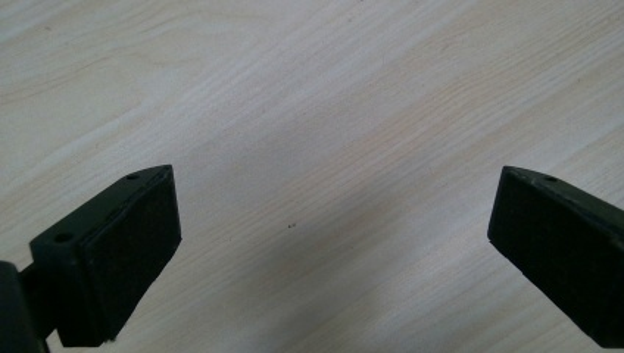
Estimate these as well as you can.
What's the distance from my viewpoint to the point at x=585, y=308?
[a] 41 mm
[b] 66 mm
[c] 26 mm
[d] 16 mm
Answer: [b] 66 mm
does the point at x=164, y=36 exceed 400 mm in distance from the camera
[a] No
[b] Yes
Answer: [a] No
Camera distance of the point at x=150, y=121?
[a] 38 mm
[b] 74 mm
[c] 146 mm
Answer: [c] 146 mm
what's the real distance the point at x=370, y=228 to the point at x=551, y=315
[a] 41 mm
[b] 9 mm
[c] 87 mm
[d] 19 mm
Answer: [c] 87 mm
